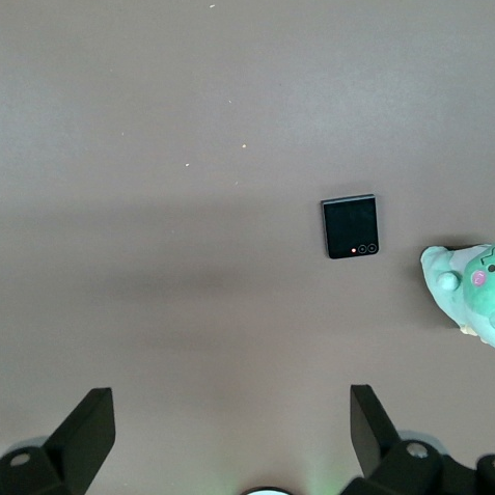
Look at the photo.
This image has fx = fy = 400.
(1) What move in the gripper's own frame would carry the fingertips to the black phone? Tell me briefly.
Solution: I'd say 14.0 centimeters right, 5.6 centimeters up and 39.5 centimeters forward.
